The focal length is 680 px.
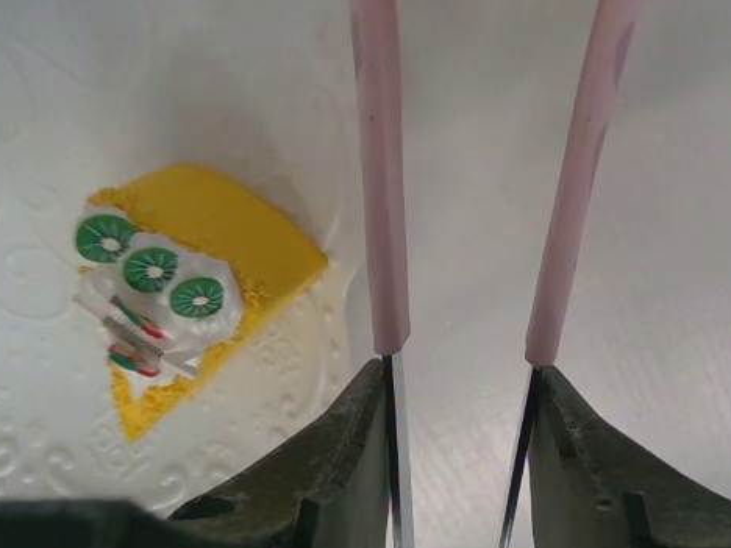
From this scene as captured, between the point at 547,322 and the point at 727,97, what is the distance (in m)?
0.083

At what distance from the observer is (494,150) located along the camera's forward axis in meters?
0.194

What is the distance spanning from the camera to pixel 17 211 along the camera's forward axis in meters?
0.241

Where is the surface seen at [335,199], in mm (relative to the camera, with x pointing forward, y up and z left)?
(211, 23, 8)

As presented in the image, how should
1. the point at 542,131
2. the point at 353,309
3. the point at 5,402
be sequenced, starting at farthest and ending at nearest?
the point at 5,402 > the point at 353,309 > the point at 542,131

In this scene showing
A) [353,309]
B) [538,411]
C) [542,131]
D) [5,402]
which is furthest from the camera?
[5,402]

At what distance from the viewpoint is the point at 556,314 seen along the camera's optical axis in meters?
0.203

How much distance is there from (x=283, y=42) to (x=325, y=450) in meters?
0.140

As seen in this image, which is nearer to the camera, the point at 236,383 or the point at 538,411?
the point at 538,411

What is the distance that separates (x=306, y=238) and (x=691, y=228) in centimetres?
11.6

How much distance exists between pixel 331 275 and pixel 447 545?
108 mm

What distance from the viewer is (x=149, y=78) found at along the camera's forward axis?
21.4cm

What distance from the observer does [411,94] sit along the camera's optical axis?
19.5cm

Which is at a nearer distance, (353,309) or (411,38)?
(411,38)

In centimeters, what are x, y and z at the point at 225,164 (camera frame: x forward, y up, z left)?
(21.6, 3.3, 4.2)

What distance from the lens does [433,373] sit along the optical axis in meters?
0.220

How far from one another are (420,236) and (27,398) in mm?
161

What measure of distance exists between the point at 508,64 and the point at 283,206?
8.1 centimetres

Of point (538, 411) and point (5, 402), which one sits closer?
point (538, 411)

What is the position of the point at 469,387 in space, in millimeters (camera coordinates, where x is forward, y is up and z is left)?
(218, -37, -34)

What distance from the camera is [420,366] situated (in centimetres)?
22.0

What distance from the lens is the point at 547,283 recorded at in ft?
0.659

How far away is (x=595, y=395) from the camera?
208mm
